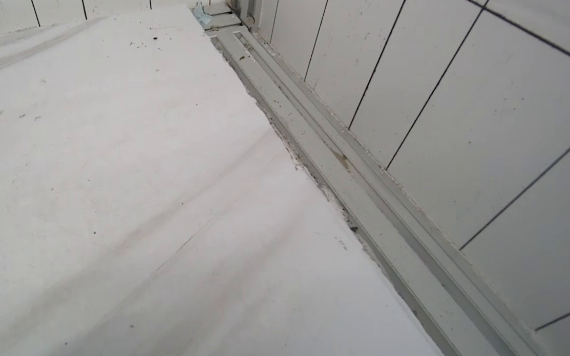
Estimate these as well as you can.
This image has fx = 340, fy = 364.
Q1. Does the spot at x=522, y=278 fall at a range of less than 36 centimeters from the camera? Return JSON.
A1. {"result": true}

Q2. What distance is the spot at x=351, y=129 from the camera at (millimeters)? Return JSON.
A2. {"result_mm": 366}

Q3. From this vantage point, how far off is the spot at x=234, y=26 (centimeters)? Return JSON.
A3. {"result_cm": 44.0}

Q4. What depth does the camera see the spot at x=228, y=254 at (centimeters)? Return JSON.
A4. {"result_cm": 20.5}

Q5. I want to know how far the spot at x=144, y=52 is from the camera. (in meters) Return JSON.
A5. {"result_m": 0.334}

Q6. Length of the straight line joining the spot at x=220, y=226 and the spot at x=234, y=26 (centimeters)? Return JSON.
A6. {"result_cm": 30.8}

